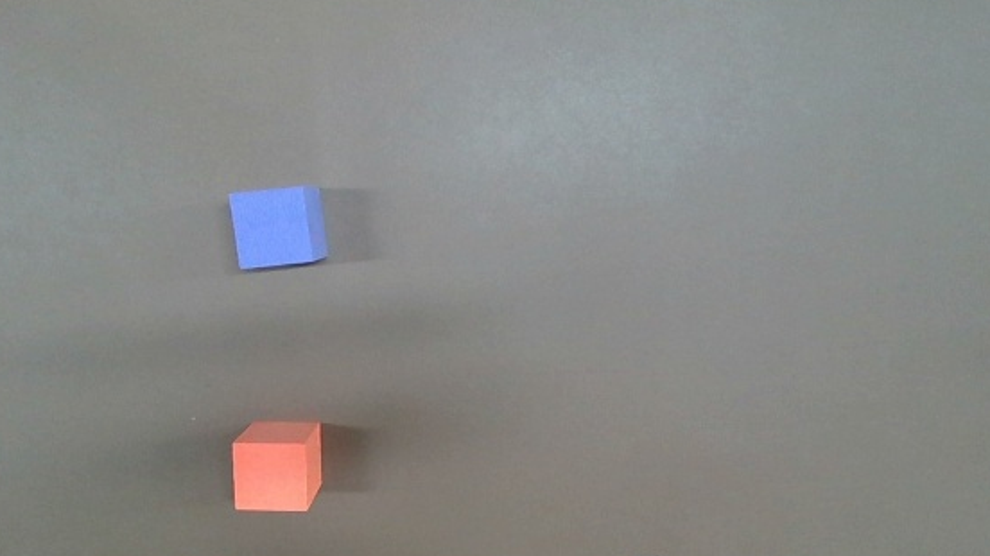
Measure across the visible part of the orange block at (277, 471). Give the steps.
Physical size ≈ 7.7 cm
Edges: (277, 422), (277, 510)
Size in the image = 510 - 422 = 88 px
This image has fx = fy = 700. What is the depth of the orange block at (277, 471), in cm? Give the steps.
Depth = focal length · physical size / size in the image = 700 · 7.7 / 88 = 61.2 cm
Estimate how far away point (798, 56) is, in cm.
57.8
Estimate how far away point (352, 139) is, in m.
0.591
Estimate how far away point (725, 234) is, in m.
0.605
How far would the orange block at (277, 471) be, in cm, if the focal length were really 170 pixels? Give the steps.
Depth = focal length · physical size / size in the image = 170 · 7.7 / 88 = 14.9 cm
